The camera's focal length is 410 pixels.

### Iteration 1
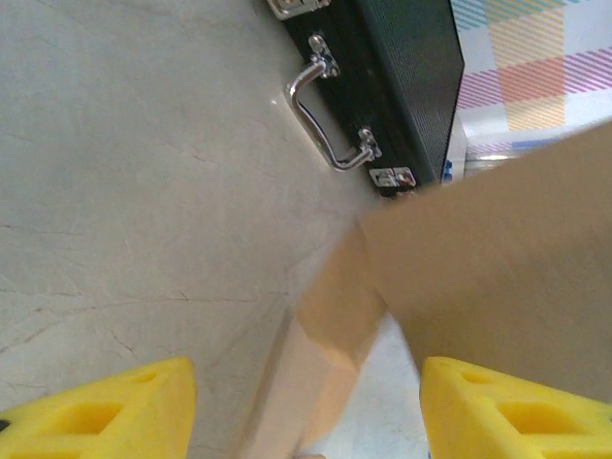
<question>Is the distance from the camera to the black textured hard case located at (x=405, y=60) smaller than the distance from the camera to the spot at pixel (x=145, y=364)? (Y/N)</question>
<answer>N</answer>

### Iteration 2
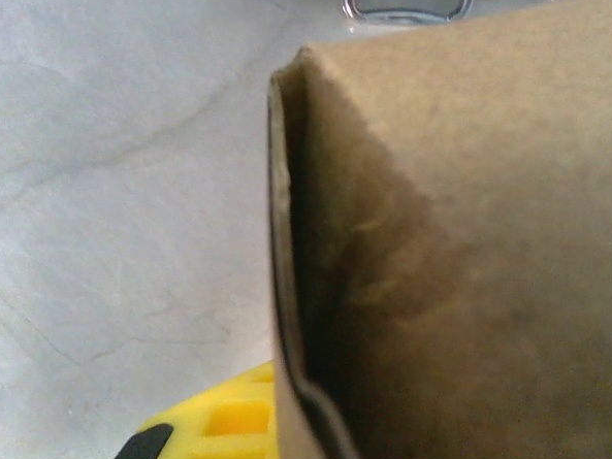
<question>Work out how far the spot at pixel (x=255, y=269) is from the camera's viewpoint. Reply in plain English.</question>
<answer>Around 280 mm.</answer>
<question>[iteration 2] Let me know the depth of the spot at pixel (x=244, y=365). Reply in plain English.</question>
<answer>274 mm from the camera.</answer>
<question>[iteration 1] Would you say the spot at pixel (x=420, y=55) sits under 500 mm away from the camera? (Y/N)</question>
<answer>Y</answer>
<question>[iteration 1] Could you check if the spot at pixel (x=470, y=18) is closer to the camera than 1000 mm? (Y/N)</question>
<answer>Y</answer>
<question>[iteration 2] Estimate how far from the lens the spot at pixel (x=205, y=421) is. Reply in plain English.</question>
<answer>Close to 65 mm.</answer>
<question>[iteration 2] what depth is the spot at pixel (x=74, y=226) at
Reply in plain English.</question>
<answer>The depth is 261 mm.</answer>
